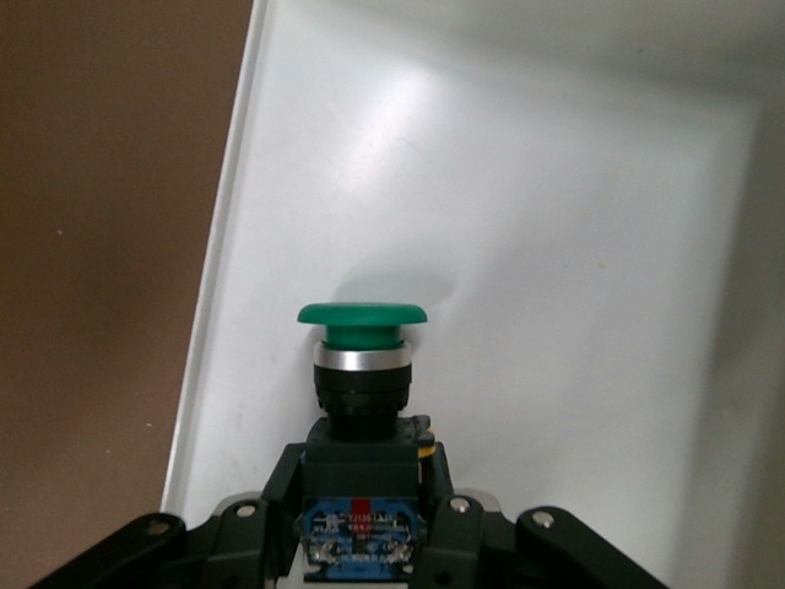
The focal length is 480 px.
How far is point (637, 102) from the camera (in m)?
0.175
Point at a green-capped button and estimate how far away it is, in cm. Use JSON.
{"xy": [356, 325], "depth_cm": 12.7}
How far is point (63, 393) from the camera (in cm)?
24.2
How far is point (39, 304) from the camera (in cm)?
24.1
